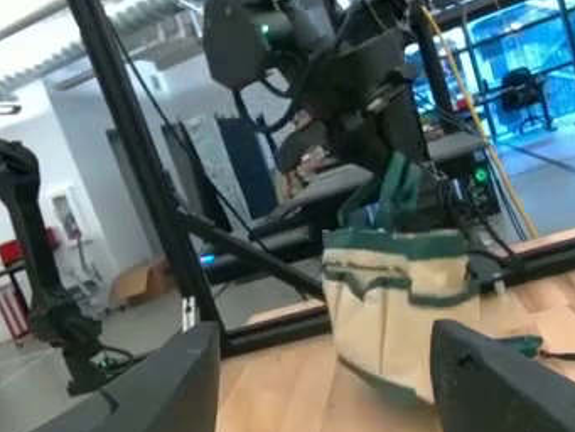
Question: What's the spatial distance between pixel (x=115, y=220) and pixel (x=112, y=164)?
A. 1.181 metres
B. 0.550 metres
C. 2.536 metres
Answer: B.

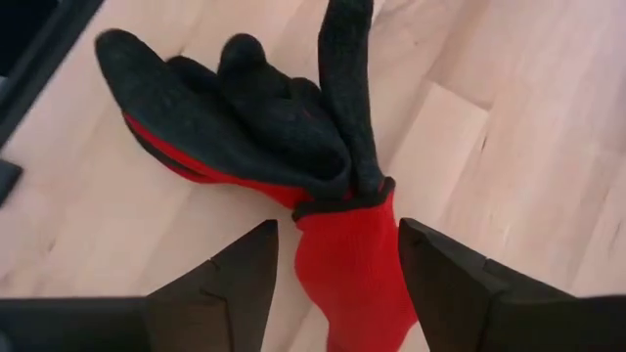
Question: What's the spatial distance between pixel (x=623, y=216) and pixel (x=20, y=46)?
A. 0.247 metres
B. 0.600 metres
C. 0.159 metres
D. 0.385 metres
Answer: D.

